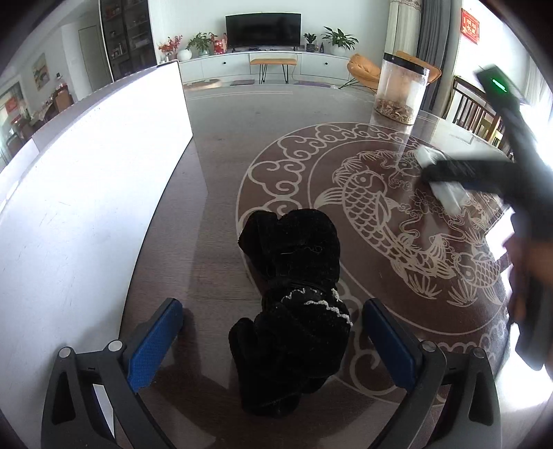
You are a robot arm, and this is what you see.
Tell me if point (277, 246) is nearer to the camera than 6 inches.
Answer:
Yep
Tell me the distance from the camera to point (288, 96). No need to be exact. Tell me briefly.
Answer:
Looks like 12 inches.
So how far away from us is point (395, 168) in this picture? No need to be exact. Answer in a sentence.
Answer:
The camera is 8 inches from point (395, 168).
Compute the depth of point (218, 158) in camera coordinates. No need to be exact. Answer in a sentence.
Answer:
Point (218, 158) sits about 8 inches away.
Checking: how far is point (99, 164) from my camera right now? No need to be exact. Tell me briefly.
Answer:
About 3 inches from the camera.
